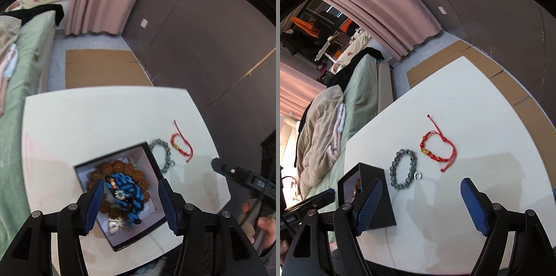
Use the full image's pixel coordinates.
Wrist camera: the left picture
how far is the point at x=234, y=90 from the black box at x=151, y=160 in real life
around 626 millimeters
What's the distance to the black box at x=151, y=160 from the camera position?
around 183 millimeters
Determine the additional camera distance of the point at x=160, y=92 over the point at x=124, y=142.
around 96 millimeters
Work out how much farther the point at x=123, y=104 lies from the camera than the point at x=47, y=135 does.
around 86 millimeters
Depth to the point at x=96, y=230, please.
around 153 millimeters
